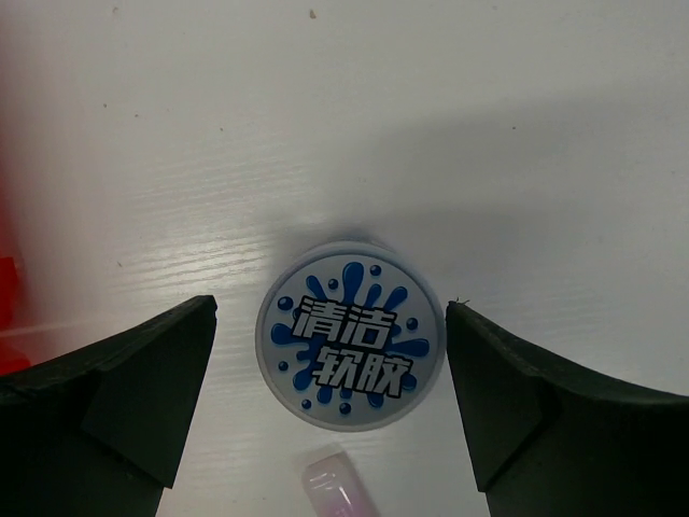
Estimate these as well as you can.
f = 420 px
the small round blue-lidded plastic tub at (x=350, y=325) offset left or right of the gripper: 0.3in right
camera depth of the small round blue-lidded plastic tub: 5.4in
